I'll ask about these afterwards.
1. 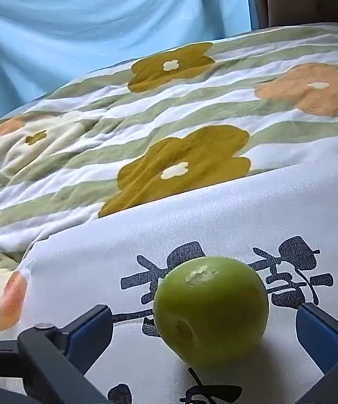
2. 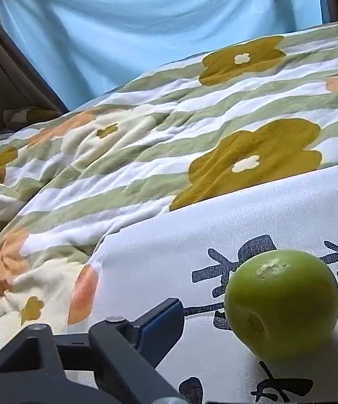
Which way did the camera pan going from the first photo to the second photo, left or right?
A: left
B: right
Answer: A
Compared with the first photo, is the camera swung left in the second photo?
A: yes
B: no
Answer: A
